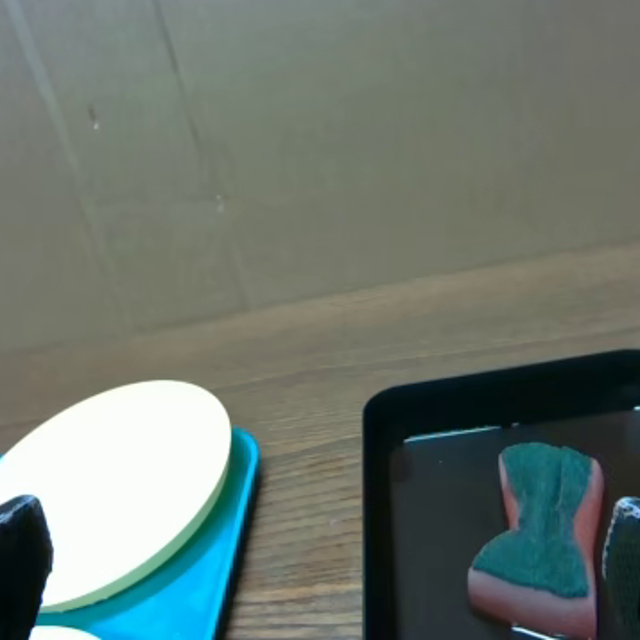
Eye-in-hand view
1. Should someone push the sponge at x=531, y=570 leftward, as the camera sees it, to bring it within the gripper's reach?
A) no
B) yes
B
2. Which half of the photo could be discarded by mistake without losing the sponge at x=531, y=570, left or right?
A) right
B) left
B
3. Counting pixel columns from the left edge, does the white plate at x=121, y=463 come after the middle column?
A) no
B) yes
A
